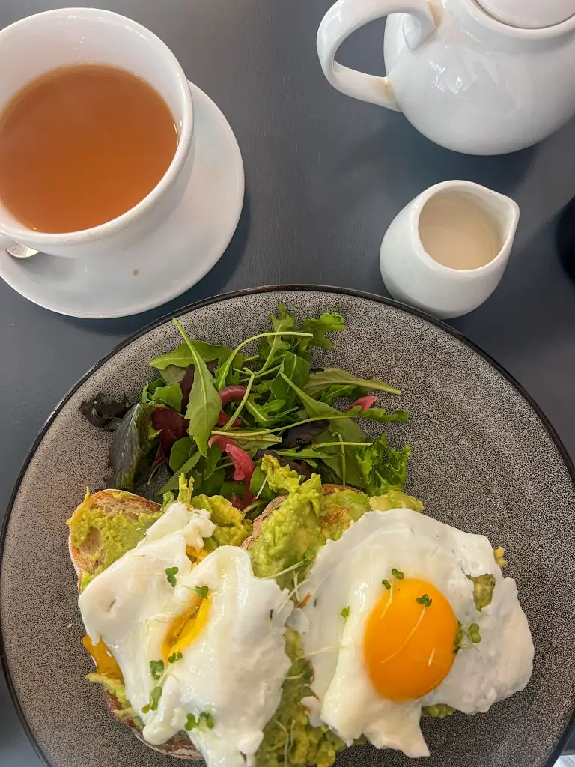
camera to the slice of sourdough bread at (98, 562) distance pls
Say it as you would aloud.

Three hundred ninety-eight millimetres.

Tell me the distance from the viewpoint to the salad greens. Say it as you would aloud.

Four hundred twenty-eight millimetres.

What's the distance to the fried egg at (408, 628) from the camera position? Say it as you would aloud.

Three hundred fifty-three millimetres.

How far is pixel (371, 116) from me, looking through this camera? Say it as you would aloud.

Four hundred seventy-two millimetres.

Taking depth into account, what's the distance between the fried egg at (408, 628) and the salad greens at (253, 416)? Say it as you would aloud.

One hundred thirty-three millimetres.

